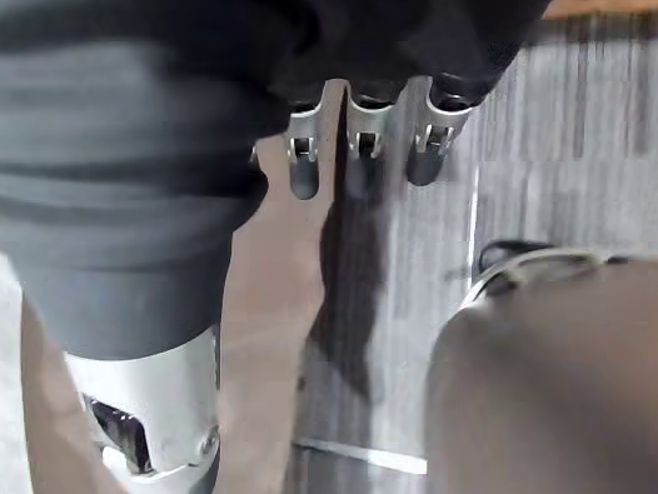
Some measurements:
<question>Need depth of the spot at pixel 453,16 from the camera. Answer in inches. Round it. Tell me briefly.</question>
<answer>The spot at pixel 453,16 has a depth from the camera of 3 in.</answer>
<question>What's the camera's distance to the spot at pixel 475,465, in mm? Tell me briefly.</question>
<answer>Along the camera's viewing axis, the spot at pixel 475,465 is 142 mm out.</answer>
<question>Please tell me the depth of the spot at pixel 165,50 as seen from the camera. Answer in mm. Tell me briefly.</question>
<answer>The spot at pixel 165,50 sits 47 mm from the camera.</answer>
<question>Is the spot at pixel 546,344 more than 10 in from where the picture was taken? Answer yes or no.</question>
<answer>no</answer>
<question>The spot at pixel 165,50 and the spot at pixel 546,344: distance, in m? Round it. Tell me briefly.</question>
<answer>The spot at pixel 165,50 and the spot at pixel 546,344 are 0.17 m apart.</answer>
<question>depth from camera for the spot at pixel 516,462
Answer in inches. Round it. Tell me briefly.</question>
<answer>The camera sees the spot at pixel 516,462 at a depth of 5 in.</answer>
